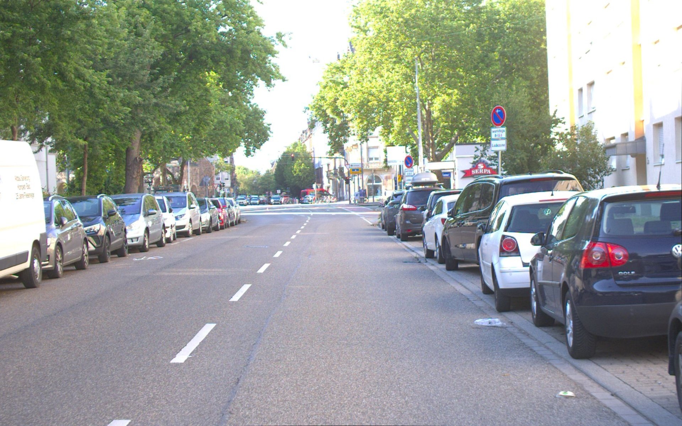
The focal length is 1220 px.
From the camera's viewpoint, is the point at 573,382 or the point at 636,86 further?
the point at 636,86

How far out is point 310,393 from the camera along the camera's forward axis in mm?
9063

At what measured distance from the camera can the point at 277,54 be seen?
194 feet

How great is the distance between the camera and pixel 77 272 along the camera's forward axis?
77.0 ft

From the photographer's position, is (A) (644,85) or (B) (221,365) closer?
(B) (221,365)

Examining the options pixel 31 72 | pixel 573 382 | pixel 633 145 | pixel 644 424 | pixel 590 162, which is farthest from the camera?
pixel 590 162

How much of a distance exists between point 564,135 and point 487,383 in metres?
48.8

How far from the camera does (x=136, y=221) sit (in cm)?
3284

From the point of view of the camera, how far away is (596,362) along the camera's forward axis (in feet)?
34.3

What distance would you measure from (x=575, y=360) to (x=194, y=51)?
171 feet

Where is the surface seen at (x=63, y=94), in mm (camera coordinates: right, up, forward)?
(-9079, 3743, 40157)

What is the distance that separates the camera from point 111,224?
91.9 ft

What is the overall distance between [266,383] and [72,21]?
2844 cm

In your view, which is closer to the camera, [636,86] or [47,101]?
[47,101]

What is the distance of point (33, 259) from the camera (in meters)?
19.6

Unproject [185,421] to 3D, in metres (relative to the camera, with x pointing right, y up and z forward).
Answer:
(-0.98, -1.36, 7.83)

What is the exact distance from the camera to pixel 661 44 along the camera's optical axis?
41.0 m

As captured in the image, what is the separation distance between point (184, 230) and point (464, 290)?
24.0m

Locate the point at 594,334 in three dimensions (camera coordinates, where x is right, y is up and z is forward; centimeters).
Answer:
(217, -106, 1032)

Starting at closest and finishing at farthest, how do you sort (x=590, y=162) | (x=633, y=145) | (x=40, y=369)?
(x=40, y=369)
(x=633, y=145)
(x=590, y=162)

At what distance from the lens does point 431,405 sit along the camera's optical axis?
8.55 metres

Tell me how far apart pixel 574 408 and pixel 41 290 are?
1235 centimetres

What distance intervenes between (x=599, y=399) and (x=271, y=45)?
5269cm
